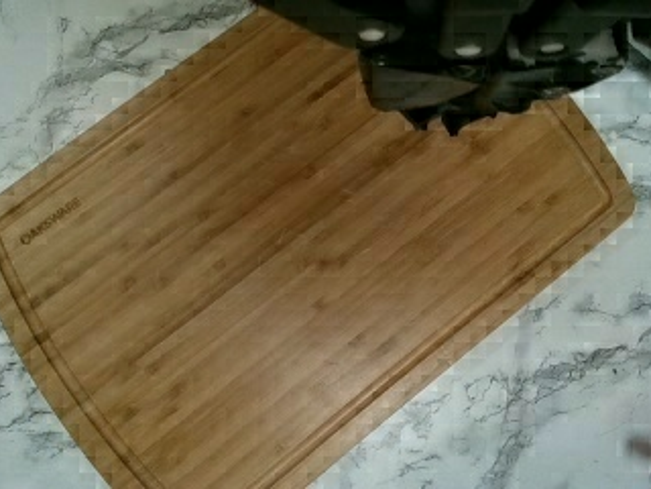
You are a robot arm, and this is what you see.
> distance camera the cutting board at <291, 284>
Answer in a sentence.
The camera depth at the cutting board at <291, 284> is 44.2 centimeters.
> Where along the depth axis is the surface at <363, 153>, counting from the camera? Tell me briefly.
The depth of the surface at <363, 153> is 45.8 centimeters.
> Based on this photo, what's the distance between the surface at <64, 127> and the cutting board at <291, 284>? Answer in a sentence.
Between the surface at <64, 127> and the cutting board at <291, 284>, the distance is 21.8 centimeters.
> Please verify whether the lens is less than 94 centimeters from the surface at <82, 453>.
Yes
> Tell me the distance from the viewpoint to the surface at <430, 439>. Tell me briefly.
The surface at <430, 439> sits 42.9 centimeters from the camera.
> What's the distance to the surface at <64, 127> from the camera position? Answer in a sentence.
The z-distance from the camera to the surface at <64, 127> is 48.4 centimeters.
